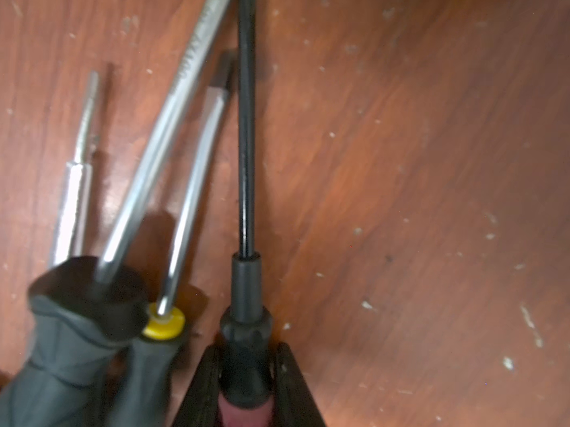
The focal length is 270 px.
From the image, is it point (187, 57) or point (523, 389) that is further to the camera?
point (523, 389)

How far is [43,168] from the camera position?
0.07m

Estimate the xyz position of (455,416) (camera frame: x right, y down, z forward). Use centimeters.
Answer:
(6.3, 7.2, 11.6)

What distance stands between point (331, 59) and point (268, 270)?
0.201ft

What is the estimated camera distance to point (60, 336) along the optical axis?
2.21 inches

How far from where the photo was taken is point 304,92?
0.250 ft

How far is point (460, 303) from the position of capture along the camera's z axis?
10.2cm

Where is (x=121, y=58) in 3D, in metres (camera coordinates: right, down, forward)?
(-0.045, -0.040, 0.068)

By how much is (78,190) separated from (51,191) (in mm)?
10

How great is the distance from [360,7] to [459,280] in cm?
8.4

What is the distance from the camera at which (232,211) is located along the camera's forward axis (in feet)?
0.27

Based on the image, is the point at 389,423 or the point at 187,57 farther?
the point at 389,423

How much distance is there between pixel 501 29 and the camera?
3.09 inches

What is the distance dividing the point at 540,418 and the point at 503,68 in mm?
122

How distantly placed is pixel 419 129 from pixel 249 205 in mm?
53

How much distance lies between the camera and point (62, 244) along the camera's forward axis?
0.08m

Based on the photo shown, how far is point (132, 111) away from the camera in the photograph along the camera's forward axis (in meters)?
0.07

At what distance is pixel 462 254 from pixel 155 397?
0.11 meters

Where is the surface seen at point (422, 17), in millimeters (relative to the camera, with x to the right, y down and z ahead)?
(35, -48, 75)

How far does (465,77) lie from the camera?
8.1 cm

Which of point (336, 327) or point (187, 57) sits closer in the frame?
point (187, 57)
